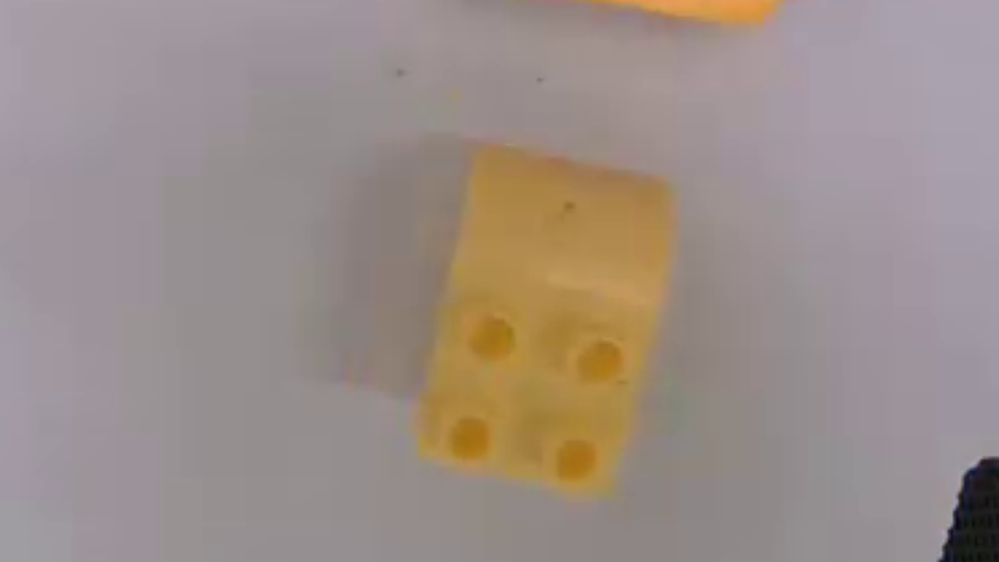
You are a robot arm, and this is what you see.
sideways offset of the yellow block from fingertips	15 mm right
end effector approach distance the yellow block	55 mm
